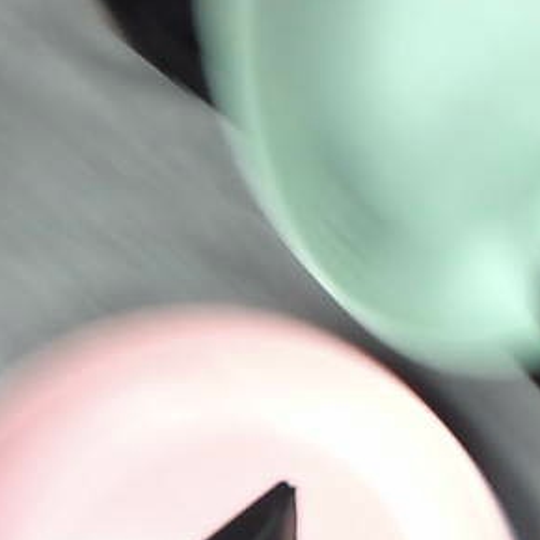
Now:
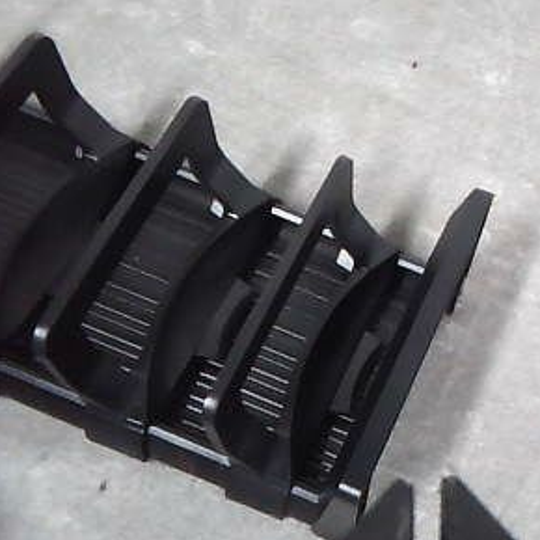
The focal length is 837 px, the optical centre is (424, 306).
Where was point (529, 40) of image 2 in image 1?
out of view
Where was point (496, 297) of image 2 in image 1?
out of view
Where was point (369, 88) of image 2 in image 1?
out of view
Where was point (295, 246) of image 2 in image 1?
out of view
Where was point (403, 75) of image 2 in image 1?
out of view
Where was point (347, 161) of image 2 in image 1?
out of view
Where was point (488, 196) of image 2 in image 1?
out of view
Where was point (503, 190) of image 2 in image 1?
out of view
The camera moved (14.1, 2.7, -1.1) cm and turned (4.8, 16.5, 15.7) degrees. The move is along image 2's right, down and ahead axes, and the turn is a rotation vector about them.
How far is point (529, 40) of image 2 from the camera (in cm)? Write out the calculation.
Match in image 1: out of view, so can't triangulate
Estimated depth ≈ 43.3 cm
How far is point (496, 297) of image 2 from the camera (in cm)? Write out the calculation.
Match in image 1: out of view, so can't triangulate
Estimated depth ≈ 36.7 cm
